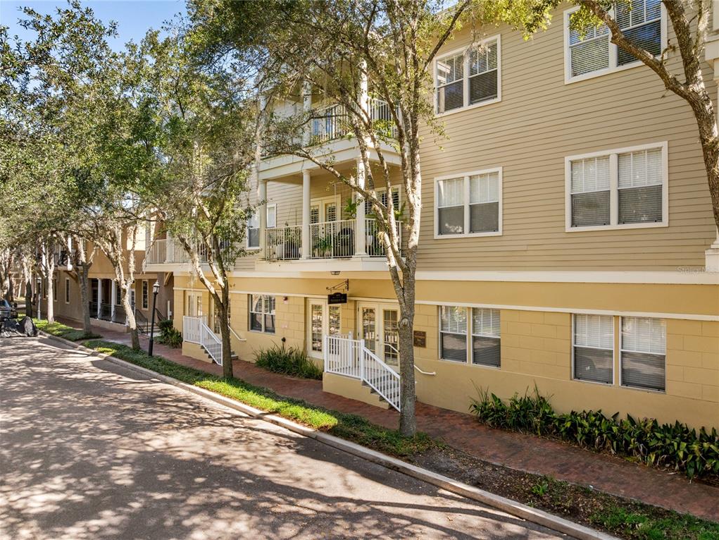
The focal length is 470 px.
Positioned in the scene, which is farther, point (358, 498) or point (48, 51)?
point (48, 51)

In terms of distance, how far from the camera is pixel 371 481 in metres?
7.59

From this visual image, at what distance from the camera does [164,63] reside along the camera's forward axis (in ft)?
44.1

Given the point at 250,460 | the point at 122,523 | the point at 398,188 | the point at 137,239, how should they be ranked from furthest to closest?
the point at 137,239, the point at 398,188, the point at 250,460, the point at 122,523

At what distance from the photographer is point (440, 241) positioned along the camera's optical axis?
40.6ft

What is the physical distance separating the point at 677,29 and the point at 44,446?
40.2 ft

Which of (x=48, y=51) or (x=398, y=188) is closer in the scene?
(x=48, y=51)

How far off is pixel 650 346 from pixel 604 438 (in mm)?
1966

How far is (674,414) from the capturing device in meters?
8.59

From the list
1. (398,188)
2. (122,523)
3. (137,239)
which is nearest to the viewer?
(122,523)

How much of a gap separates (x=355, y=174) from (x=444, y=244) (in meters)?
2.95

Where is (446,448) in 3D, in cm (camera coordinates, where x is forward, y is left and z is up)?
(883, -162, -334)

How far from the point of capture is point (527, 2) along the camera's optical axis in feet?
26.7

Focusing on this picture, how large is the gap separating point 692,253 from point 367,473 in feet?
22.9

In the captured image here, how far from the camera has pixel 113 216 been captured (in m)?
17.3

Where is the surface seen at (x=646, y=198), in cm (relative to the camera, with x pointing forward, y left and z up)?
(921, -560, 140)

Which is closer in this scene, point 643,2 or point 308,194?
point 643,2

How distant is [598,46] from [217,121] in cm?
826

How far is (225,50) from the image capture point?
9.47 metres

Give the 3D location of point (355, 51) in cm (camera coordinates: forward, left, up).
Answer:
(921, 7, 427)

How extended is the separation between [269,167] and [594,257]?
32.8 ft

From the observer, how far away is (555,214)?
10.3 m

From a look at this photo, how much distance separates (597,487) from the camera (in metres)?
7.38
